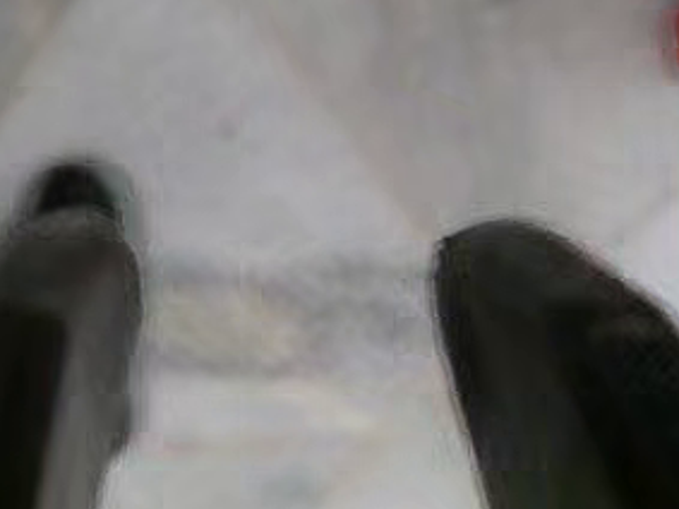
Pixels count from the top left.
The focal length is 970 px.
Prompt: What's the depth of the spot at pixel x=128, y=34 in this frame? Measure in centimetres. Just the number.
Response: 60.5

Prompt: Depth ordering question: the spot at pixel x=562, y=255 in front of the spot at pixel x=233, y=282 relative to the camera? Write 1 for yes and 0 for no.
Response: 1

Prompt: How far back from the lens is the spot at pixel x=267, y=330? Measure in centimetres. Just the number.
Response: 64.4

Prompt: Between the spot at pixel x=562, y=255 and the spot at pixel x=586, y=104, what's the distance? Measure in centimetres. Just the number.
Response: 57.8

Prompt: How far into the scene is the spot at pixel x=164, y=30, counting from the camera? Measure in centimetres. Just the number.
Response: 60.7

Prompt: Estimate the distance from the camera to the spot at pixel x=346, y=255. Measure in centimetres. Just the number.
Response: 64.2

